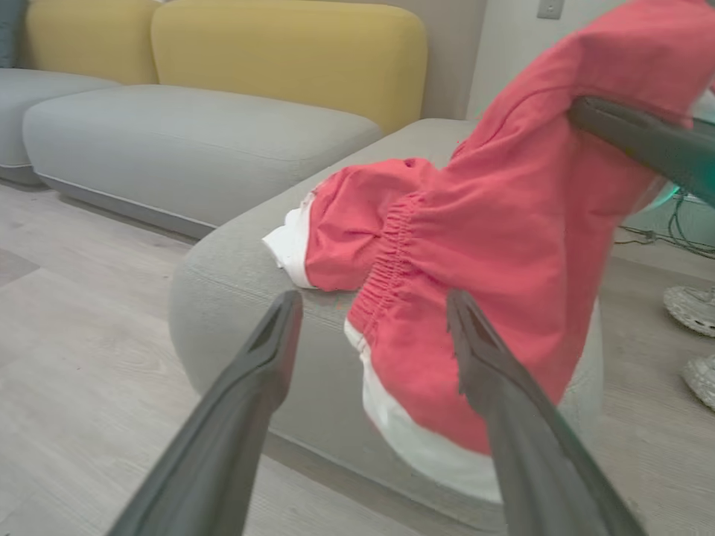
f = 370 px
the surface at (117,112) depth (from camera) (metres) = 1.15
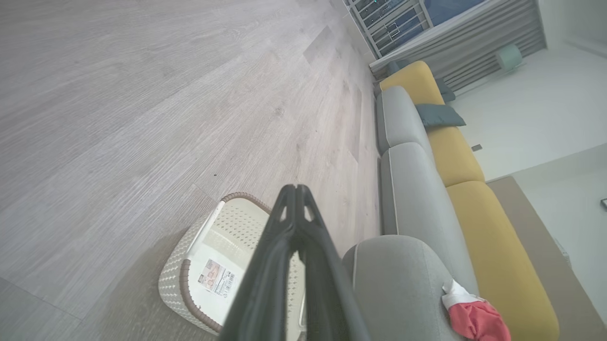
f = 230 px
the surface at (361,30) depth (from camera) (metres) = 3.65
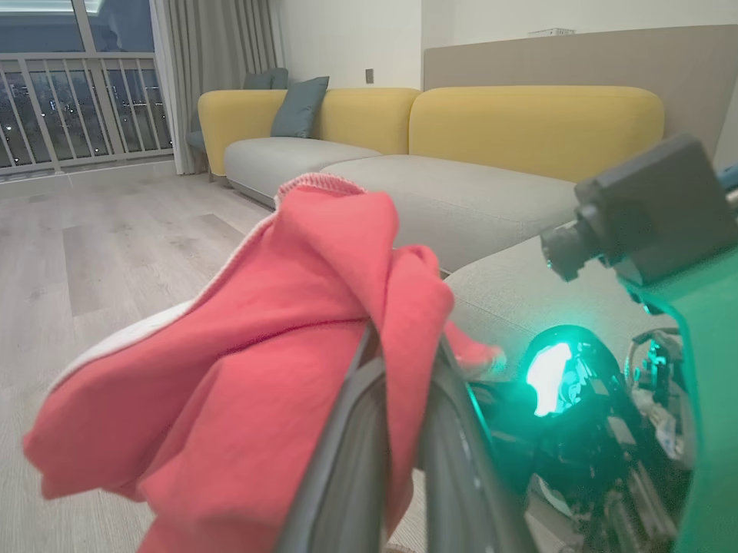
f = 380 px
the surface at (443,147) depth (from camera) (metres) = 1.92
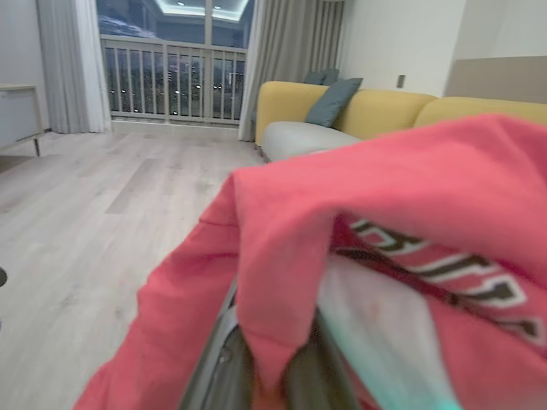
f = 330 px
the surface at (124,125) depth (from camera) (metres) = 3.73
